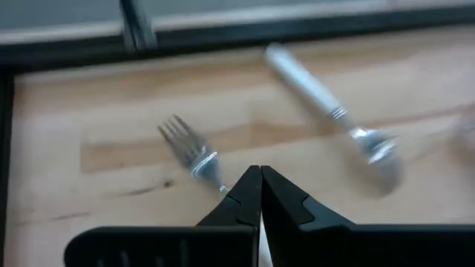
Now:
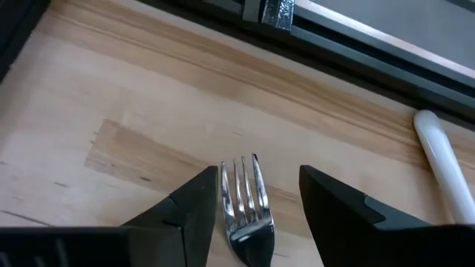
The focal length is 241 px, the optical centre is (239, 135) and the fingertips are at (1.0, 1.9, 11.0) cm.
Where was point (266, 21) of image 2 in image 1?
[140, 47]
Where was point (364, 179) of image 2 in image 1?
[254, 105]
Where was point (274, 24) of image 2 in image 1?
[145, 46]
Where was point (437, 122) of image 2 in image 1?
[281, 49]
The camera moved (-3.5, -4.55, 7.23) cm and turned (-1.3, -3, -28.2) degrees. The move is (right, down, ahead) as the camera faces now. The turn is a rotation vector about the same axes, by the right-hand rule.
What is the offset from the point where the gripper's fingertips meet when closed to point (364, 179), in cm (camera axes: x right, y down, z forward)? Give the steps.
Same point in image 1: (254, 105)
Lens distortion: small
Corrected for the turn = (254, 105) rotated by (1.3, 3, 28.2) degrees = (280, 113)
Disparity in x = 280 − 364 = -84 px
Pixels from centre = 280 − 239 = 41 px
Depth = (focal length × move right − pixels from centre × move ahead) ÷ disparity = (241 × (-3.5) − 41 × 7.23) ÷ (-84) = (-843.5 − 296.43) ÷ (-84) = -1139.93 ÷ (-84) = 13.6 cm
Right of the camera = (x − centre x) × depth ÷ focal length = (364 − 239) × 13.6 ÷ 241 = 7.1 cm
Down from the camera = (y − centre y) × depth ÷ focal length = (179 − 135) × 13.6 ÷ 241 = 2.5 cm
Offset = (right, down, depth) − fingertips = (7.1, 2.5, 13.6) − (1.0, 1.9, 11.0) = (6.1, 0.6, 2.6) cm
Between the fingers? no
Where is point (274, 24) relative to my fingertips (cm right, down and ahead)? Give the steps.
Same point in image 1: (145, 46)
Lens distortion: small
Corrected for the turn = (145, 46) rotated by (1.3, 3, 28.2) degrees = (212, 10)
Disparity in x = 212 − 274 = -62 px
Pixels from centre = 212 − 239 = -27 px
Depth = (focal length × move right − pixels from centre × move ahead) ÷ disparity = (241 × (-3.5) − (-27) × 7.23) ÷ (-62) = (-843.5 − (-195.21)) ÷ (-62) = -648.29 ÷ (-62) = 10.5 cm
Right of the camera = (x − centre x) × depth ÷ focal length = (274 − 239) × 10.5 ÷ 241 = 1.5 cm
Down from the camera = (y − centre y) × depth ÷ focal length = (24 − 135) × 10.5 ÷ 241 = -4.8 cm
Offset = (right, down, depth) − fingertips = (1.5, -4.8, 10.5) − (1.0, 1.9, 11.0) = (0.5, -6.7, -0.5) cm
Between the fingers? no
